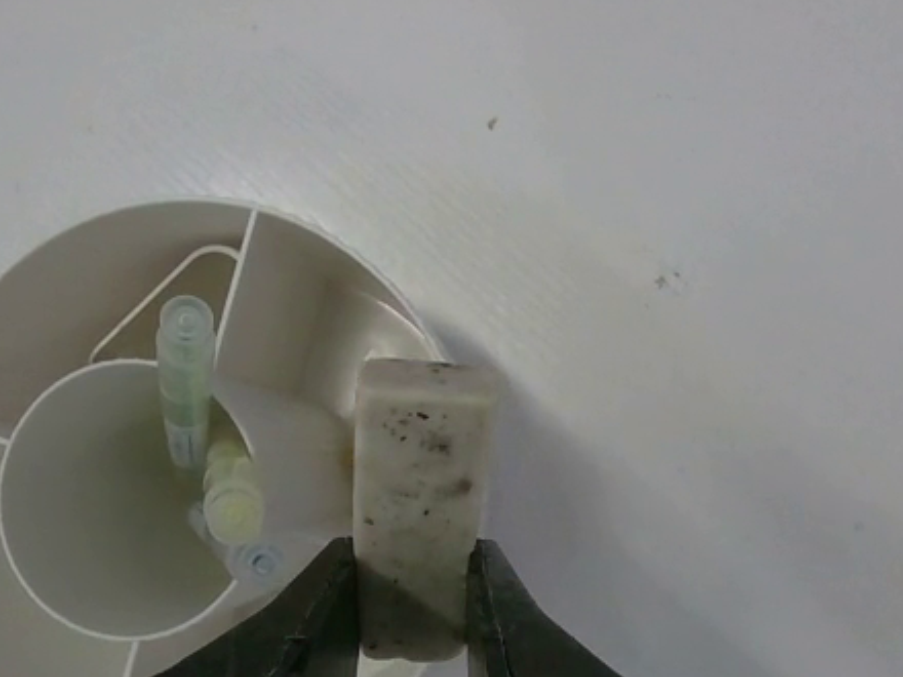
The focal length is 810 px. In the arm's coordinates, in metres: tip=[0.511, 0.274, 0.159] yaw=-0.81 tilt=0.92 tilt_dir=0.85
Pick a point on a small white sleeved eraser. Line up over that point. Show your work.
Small white sleeved eraser: pixel (423, 417)
Spot straight below the gripper: (413, 556)
Offset right in the picture ≈ 0.006 m
Offset up in the picture ≈ 0.023 m
Picture right, in the arm's axes = (cos(yaw), sin(yaw)) = (cos(-0.81), sin(-0.81)) = (0.689, -0.724)
Picture up, in the arm's axes = (-sin(yaw), cos(yaw)) = (0.724, 0.689)
Move = offset right × picture right + offset up × picture up = 0.006 × (0.689, -0.724) + 0.023 × (0.724, 0.689) = (0.021, 0.012) m
New position = tip + move = (0.511, 0.274) + (0.021, 0.012) = (0.532, 0.286) m
Distance to move = √(0.021² + 0.012²) = 0.024 m
Lined up already (within 0.02 m)? 0.024 ≥ 0.02, so no
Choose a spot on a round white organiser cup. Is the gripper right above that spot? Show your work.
Round white organiser cup: pixel (72, 581)
Spot straight below the gripper: (413, 556)
Offset right in the picture ≈ -0.084 m
Offset up in the picture ≈ -0.010 m
Picture right, in the arm's axes = (cos(yaw), sin(yaw)) = (cos(-0.81), sin(-0.81)) = (0.689, -0.724)
Picture up, in the arm's axes = (-sin(yaw), cos(yaw)) = (0.724, 0.689)
Move = offset right × picture right + offset up × picture up = -0.084 × (0.689, -0.724) + (-0.010) × (0.724, 0.689) = (-0.065, 0.054) m
New position = tip + move = (0.511, 0.274) + (-0.065, 0.054) = (0.446, 0.328) m
Distance to move = √((-0.065)² + 0.054²) = 0.085 m
Lined up (within 0.02 m)? 0.085 ≥ 0.02, so no
